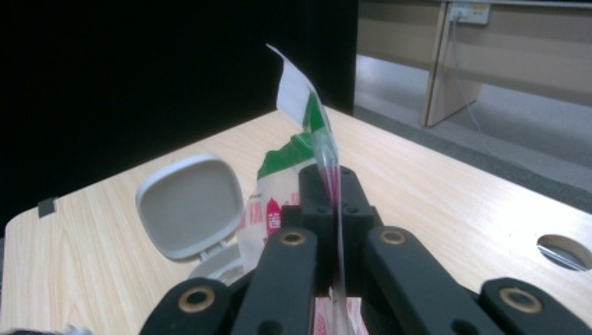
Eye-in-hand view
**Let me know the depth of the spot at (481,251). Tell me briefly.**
33.9 cm from the camera.

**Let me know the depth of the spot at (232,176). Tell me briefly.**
23.8 cm from the camera.

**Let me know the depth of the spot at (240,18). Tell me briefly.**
89.3 cm from the camera.

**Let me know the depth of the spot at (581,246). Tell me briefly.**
33.5 cm from the camera.

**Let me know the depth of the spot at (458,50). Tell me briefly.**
148.1 cm from the camera.

